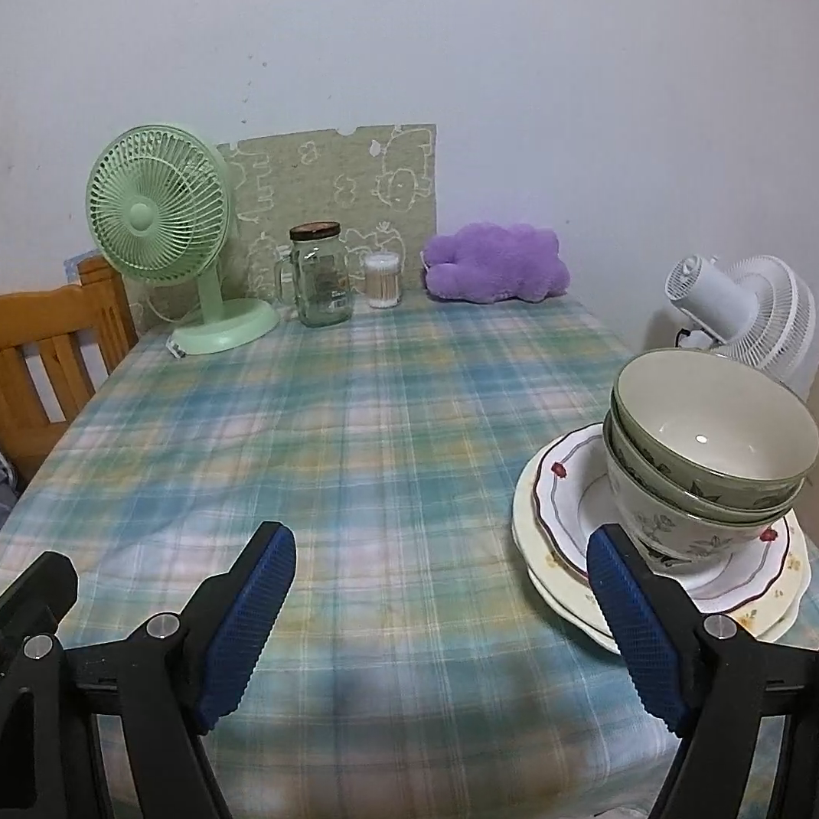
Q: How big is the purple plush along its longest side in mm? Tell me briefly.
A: around 214 mm
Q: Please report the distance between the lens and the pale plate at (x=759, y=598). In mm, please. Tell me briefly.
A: 202 mm from the camera.
